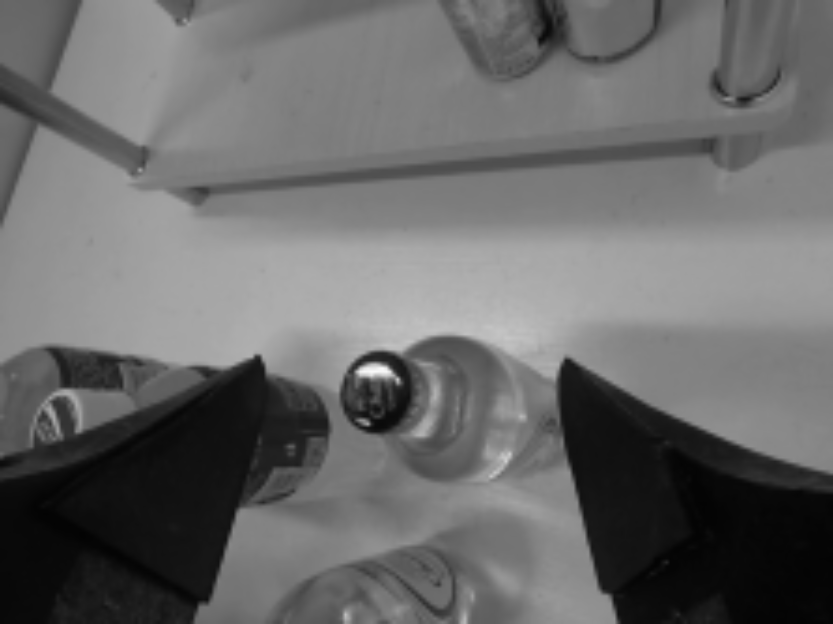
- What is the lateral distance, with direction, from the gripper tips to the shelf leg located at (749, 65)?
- 5.6 inches right, approximately.
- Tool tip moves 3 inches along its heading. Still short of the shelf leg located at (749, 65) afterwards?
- yes
